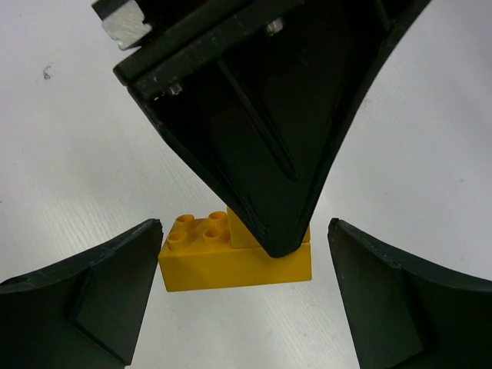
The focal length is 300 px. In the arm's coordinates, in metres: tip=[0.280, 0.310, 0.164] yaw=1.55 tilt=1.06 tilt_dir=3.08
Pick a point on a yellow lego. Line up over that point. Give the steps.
Yellow lego: at (211, 253)
Going straight down, the gripper lands at: (243, 225)
Offset right in the picture ~ -0.014 m
Offset up in the picture ~ -0.013 m
Picture right, in the arm's axes = (cos(yaw), sin(yaw)) = (cos(1.55), sin(1.55)) = (0.021, 1.000)
Picture up, in the arm's axes = (-sin(yaw), cos(yaw)) = (-1.000, 0.021)
Move = offset right * picture right + offset up * picture up = -0.014 * (0.021, 1.000) + (-0.013) * (-1.000, 0.021) = (0.013, -0.014) m
New position = tip + move = (0.280, 0.310) + (0.013, -0.014) = (0.293, 0.296) m
Length of the move = sqrt(0.013**2 + (-0.014)**2) = 0.019 m
Lined up to begin with (within 0.02 m)? 0.019 < 0.02, so yes
